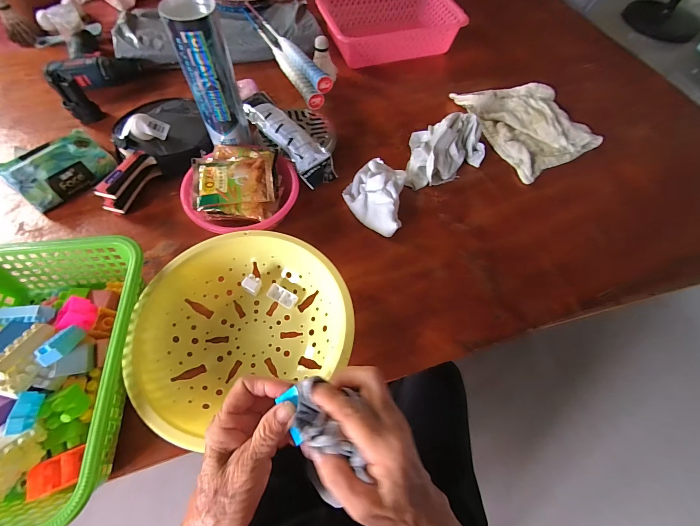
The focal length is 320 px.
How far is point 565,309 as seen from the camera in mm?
445

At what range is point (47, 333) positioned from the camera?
352 mm

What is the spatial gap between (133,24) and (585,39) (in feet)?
3.55

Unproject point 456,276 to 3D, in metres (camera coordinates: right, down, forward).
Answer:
(0.161, 0.021, 0.478)

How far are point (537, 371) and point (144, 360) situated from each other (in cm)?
112.7

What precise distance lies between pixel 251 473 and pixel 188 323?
0.24 meters

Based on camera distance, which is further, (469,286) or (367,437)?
(469,286)

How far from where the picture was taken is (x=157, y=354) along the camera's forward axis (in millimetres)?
374

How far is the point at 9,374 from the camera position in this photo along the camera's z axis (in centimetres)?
31.9

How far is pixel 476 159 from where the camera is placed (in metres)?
0.58

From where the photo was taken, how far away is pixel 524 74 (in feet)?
2.31

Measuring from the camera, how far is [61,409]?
31.9 cm

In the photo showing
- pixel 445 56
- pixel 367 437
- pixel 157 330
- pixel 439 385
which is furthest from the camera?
pixel 445 56

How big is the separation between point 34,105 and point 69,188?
0.29m

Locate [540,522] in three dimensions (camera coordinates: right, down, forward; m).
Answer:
(0.470, 0.638, 0.779)

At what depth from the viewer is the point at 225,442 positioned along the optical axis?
243 mm

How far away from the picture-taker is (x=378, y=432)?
0.742ft

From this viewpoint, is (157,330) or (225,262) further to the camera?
(225,262)

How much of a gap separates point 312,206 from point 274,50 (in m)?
0.40

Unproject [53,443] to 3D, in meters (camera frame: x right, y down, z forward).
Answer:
(-0.307, 0.186, 0.327)

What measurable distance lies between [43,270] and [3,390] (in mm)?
168

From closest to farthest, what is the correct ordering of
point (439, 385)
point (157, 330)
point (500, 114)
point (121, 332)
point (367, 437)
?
point (367, 437), point (121, 332), point (157, 330), point (439, 385), point (500, 114)

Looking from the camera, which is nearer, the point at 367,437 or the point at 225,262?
the point at 367,437
